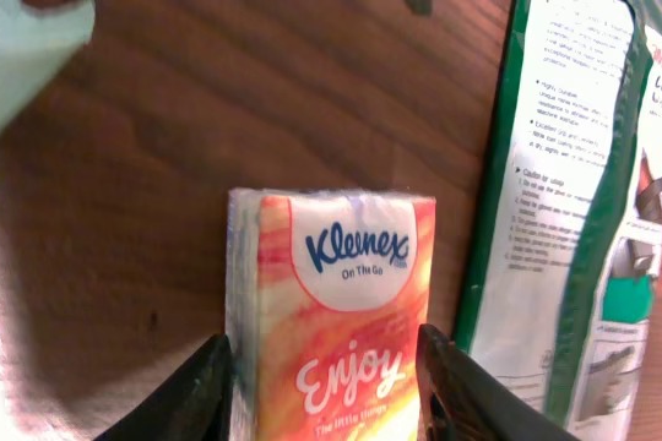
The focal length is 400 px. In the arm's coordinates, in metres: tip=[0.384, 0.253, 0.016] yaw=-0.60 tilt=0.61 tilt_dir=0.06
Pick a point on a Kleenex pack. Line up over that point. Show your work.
Kleenex pack: at (337, 270)
Going straight down, the gripper lands at: (314, 364)
Gap right in the picture ~ 0.000 m
Gap up in the picture ~ 0.024 m
Picture right, in the arm's axes = (cos(yaw), sin(yaw)) = (cos(-0.60), sin(-0.60)) = (0.825, -0.565)
Picture up, in the arm's axes = (-sin(yaw), cos(yaw)) = (0.565, 0.825)
Move = gap right * picture right + gap up * picture up = 0.000 * (0.825, -0.565) + 0.024 * (0.565, 0.825) = (0.014, 0.020) m
New position = tip + move = (0.384, 0.253) + (0.014, 0.020) = (0.398, 0.273) m
Distance to move = sqrt(0.014**2 + 0.020**2) = 0.024 m
Already lined up (within 0.02 m)? 0.024 >= 0.02, so no
